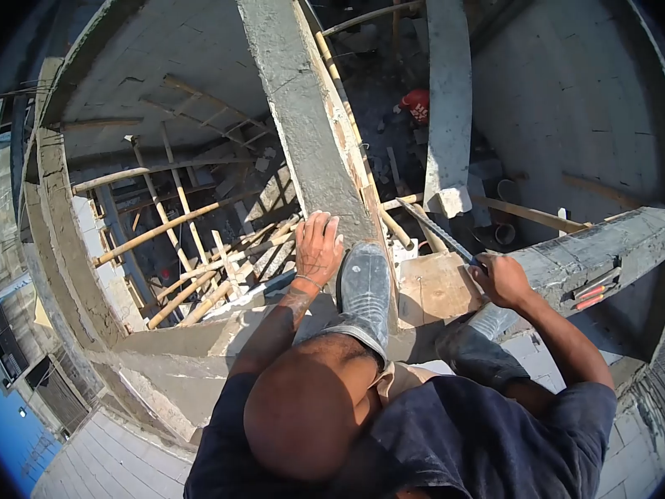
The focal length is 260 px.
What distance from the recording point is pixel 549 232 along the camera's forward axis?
1.494 m

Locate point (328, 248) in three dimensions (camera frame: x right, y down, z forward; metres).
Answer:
(-0.007, -0.001, 0.463)

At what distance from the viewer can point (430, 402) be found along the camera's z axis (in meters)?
0.241

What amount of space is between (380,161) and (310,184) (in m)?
2.641

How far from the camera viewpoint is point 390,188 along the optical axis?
2.977m

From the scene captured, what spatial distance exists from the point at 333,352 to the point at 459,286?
51.2 cm

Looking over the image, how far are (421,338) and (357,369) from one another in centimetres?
37.9

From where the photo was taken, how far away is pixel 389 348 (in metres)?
0.599

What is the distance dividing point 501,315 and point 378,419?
0.420 m

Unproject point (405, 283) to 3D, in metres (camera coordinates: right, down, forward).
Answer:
(0.229, 0.105, 0.778)

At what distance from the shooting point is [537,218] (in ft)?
3.273

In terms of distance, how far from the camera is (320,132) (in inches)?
17.78

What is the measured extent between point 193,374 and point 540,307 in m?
1.082

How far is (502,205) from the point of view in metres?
1.357

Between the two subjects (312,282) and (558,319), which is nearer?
(558,319)

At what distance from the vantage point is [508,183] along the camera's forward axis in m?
1.878

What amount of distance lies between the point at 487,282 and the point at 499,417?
22.7 cm

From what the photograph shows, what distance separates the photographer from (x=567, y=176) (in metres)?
1.126

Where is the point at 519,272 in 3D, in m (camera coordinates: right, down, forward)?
(0.295, 0.034, 0.323)
